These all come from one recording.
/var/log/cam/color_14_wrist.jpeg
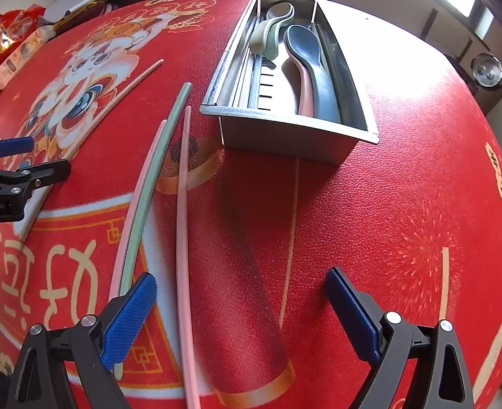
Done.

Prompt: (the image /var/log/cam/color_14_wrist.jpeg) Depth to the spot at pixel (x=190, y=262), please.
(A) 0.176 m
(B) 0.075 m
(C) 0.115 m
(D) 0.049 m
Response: (C) 0.115 m

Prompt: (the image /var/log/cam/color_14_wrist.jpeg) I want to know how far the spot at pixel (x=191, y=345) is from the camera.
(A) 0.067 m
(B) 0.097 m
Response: (B) 0.097 m

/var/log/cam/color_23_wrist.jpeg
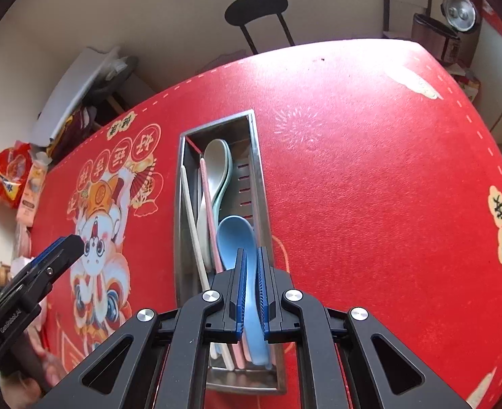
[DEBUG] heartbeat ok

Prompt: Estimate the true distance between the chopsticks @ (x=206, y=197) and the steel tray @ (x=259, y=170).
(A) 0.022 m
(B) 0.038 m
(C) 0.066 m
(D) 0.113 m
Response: (C) 0.066 m

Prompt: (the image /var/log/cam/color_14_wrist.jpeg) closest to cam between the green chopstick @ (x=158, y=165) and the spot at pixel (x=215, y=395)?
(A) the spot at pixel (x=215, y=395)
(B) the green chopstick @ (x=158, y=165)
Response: (A) the spot at pixel (x=215, y=395)

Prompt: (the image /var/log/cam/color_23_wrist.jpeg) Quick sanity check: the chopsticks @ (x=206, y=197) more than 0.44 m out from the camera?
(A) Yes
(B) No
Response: (B) No

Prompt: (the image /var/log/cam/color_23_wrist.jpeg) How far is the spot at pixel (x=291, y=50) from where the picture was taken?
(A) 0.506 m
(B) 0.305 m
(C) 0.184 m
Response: (B) 0.305 m

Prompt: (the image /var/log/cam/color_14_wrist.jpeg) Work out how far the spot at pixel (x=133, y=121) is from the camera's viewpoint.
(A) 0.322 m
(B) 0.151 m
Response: (B) 0.151 m

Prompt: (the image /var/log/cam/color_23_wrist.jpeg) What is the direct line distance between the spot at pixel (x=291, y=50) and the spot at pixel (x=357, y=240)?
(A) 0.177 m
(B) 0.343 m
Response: (B) 0.343 m

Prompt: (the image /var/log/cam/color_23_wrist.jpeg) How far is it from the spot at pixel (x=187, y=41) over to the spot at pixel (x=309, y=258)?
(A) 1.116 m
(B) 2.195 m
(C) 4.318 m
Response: (A) 1.116 m

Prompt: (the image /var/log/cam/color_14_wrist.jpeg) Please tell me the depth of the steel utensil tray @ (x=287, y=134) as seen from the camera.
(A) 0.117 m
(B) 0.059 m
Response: (A) 0.117 m

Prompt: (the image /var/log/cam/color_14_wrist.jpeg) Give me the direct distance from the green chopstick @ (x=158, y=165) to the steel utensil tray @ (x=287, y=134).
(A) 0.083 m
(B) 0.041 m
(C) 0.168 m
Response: (A) 0.083 m

